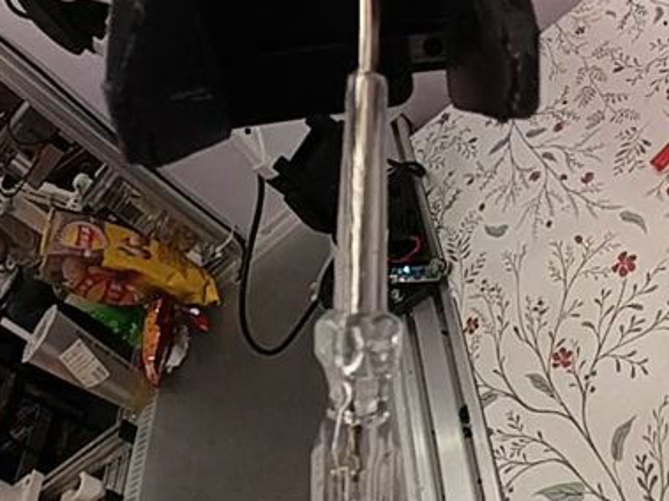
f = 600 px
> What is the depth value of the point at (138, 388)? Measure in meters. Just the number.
0.797
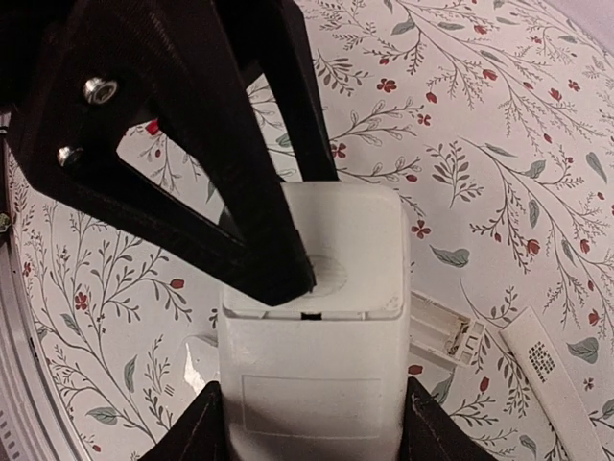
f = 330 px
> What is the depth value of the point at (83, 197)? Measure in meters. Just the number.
0.066
